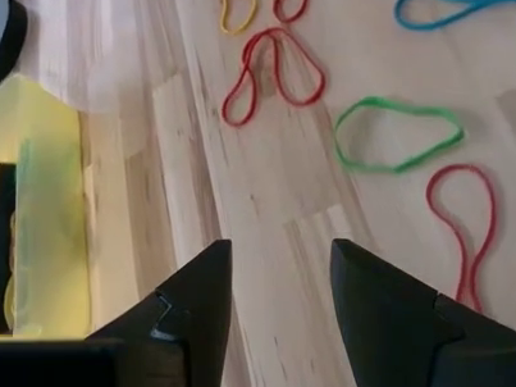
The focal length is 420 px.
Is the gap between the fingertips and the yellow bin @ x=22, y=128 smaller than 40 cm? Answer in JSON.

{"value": true}

